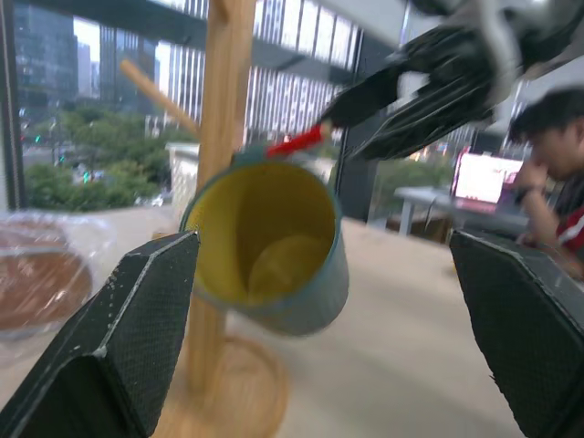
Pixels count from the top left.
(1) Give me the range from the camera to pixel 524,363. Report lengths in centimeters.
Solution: I'd say 6.6 cm.
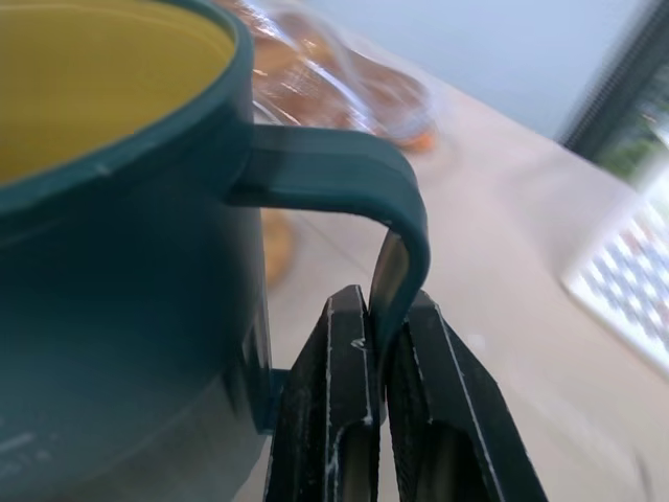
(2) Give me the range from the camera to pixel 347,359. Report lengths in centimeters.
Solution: I'd say 6.5 cm.
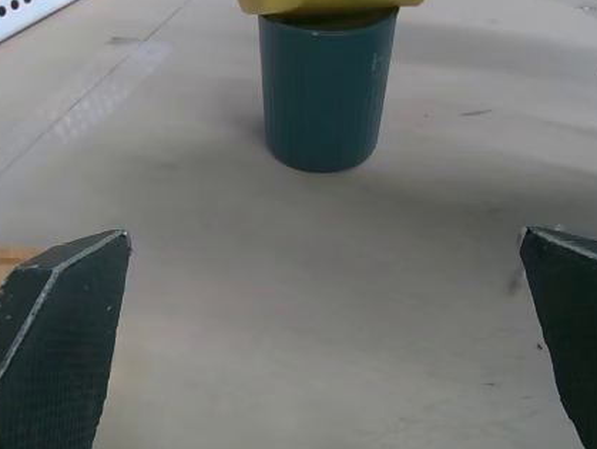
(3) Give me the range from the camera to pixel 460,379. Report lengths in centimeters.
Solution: I'd say 24.1 cm.
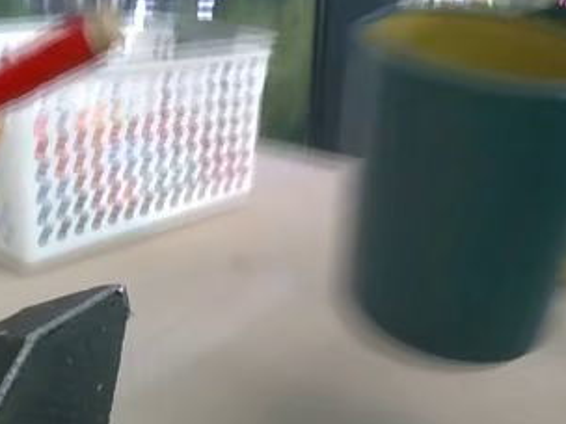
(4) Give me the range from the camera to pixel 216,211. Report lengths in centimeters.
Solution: I'd say 61.7 cm.
